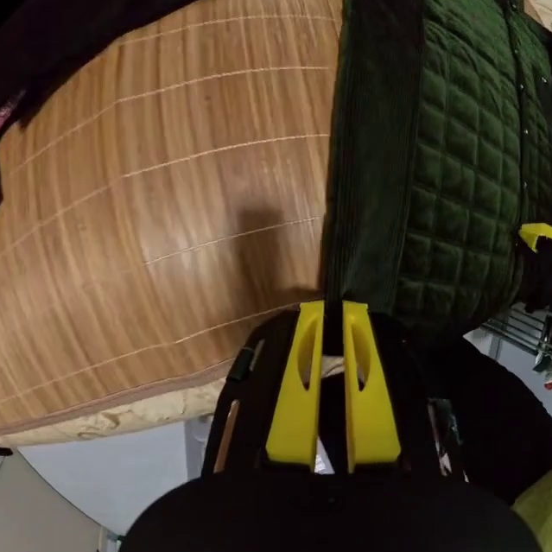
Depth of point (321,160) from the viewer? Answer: about 20 centimeters
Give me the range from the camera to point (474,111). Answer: about 20 centimeters
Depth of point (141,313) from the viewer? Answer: about 20 centimeters
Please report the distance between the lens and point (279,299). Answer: about 22 centimeters
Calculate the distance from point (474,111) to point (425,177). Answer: about 14 centimeters
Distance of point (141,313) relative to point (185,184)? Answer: about 11 centimeters
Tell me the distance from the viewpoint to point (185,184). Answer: about 19 centimeters
